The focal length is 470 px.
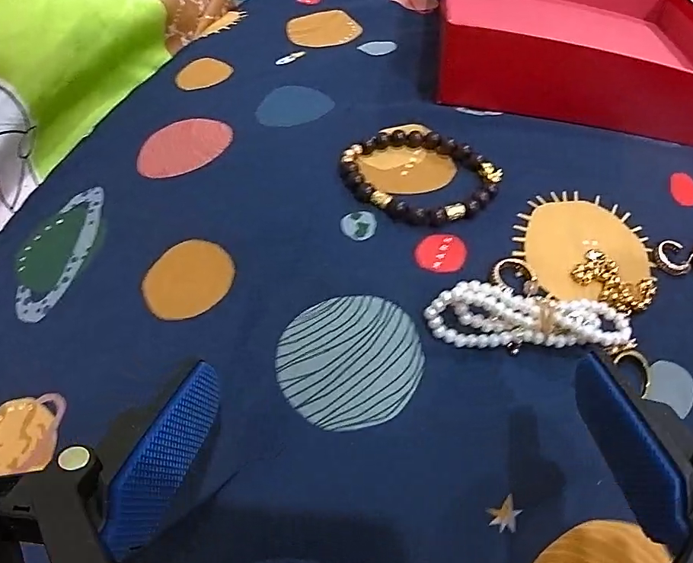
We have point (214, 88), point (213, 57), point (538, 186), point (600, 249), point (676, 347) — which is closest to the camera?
point (676, 347)

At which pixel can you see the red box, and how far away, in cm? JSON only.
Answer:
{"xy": [605, 87], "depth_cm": 20.1}

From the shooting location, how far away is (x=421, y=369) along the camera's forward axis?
0.149 meters

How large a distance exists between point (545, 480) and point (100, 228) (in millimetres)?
195

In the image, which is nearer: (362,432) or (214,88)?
(362,432)

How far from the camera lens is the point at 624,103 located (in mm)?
205

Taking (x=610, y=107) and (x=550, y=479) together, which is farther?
(x=610, y=107)

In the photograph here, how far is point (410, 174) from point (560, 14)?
0.889 feet

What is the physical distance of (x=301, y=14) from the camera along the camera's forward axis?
0.313 meters

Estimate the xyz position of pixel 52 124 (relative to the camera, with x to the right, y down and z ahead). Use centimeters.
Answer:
(-16.7, -8.1, 21.4)

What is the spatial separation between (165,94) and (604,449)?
0.899 feet

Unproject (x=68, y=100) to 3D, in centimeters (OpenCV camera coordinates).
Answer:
(-16.1, -9.6, 21.8)

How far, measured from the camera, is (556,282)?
0.551 feet

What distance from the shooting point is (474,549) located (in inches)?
4.49

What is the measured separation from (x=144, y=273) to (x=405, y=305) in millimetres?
100

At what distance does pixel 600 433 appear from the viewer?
0.314 ft

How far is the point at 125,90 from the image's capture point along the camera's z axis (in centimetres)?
25.5

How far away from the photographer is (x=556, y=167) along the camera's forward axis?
206mm
